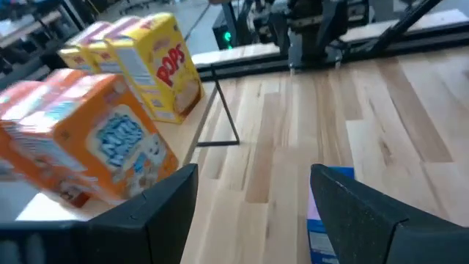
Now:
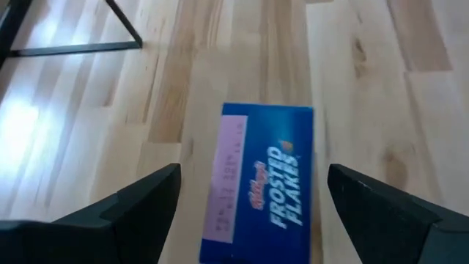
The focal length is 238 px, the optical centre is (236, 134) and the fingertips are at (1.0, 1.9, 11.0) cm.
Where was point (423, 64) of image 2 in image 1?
[432, 157]
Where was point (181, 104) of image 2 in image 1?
[267, 179]
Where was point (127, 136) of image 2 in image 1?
[231, 198]
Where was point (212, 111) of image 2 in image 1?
[287, 184]
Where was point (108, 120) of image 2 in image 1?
[217, 188]
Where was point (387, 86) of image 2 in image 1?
[408, 171]
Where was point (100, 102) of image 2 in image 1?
[212, 176]
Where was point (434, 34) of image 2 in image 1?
[437, 138]
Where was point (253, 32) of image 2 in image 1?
[312, 136]
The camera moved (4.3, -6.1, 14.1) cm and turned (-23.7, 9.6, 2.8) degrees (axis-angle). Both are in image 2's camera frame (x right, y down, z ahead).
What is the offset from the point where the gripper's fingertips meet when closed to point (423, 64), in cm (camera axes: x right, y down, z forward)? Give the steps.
In image 1: (432, 157)
Lens distortion: small
Corrected for the turn = (432, 157) rotated by (23.7, -9.6, -2.8) degrees = (379, 50)
Parallax in x = 379 - 423 = -44 px
Pixels from centre = 379 - 236 = 143 px
Depth = (focal length × move right - pixels from centre × move ahead) / parallax = (238 × 4.3 - 143 × 14.1) / (-44) = (1023.4 - 2016.3) / (-44) = -992.9 / (-44) = 22.6 cm
Right of the camera ≈ 18.1 cm
Down from the camera ≈ -6.8 cm
From the fingertips = (right, down, depth) - fingertips = (18.1, -6.8, 22.6) - (1.0, 1.9, 11.0) = (17.1, -8.7, 11.6) cm
Between the fingers? no
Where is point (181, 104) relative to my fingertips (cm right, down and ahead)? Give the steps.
In image 1: (267, 179)
Lens distortion: small
Corrected for the turn = (267, 179) rotated by (23.7, -9.6, -2.8) degrees = (226, 78)
Parallax in x = 226 - 181 = 45 px
Pixels from centre = 226 - 236 = -10 px
Depth = (focal length × move right - pixels from centre × move ahead) / parallax = (238 × 4.3 - (-10) × 14.1) / 45 = (1023.4 - (-141)) / 45 = 1164.4 / 45 = 25.9 cm
Right of the camera = (x - centre x) × depth / focal length = (181 - 236) × 25.9 / 238 = -6.0 cm
Down from the camera = (y - centre y) × depth / focal length = (104 - 134) × 25.9 / 238 = -3.3 cm
From the fingertips = (right, down, depth) - fingertips = (-6.0, -3.3, 25.9) - (1.0, 1.9, 11.0) = (-7.0, -5.2, 14.9) cm
Between the fingers? no
